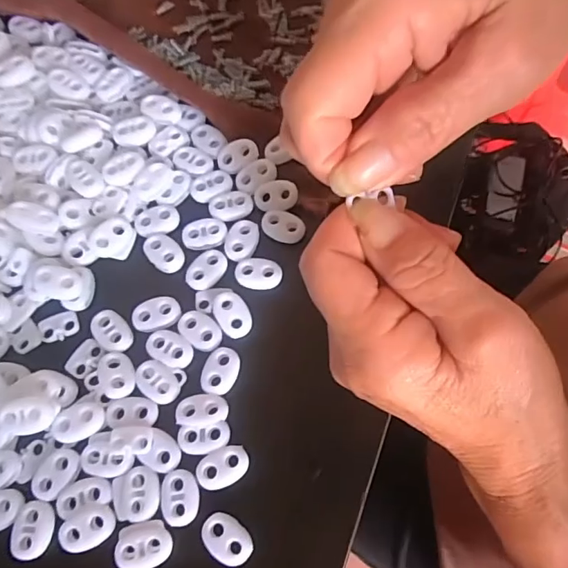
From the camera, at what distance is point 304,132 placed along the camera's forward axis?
0.511 ft

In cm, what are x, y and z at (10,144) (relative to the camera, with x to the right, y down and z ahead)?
(-14.3, -7.1, 27.4)

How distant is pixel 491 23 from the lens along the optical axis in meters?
0.140

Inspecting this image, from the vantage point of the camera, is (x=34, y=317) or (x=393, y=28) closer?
(x=393, y=28)

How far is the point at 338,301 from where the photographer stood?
0.501 feet

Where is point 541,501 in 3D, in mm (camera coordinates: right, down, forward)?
(91, 77, 155)

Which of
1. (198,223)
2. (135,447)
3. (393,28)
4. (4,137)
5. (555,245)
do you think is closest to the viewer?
(393,28)

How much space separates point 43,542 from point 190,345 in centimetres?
10.1

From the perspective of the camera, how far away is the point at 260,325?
0.751 feet

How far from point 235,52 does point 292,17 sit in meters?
0.042

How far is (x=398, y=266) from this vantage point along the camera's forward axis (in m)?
0.154

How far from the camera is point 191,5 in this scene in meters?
0.315

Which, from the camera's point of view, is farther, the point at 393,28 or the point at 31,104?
the point at 31,104

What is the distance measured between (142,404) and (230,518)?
0.064 m

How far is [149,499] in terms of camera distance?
0.645 ft

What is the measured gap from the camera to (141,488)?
19.8cm

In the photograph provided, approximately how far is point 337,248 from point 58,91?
207 mm

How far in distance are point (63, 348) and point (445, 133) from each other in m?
0.192

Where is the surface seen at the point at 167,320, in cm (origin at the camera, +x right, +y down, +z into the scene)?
(-5.5, 1.8, 23.1)

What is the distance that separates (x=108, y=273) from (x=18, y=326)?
1.90 inches

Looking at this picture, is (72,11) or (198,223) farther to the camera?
(72,11)

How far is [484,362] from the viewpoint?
142mm

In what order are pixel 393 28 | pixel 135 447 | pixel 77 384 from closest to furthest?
pixel 393 28 < pixel 135 447 < pixel 77 384
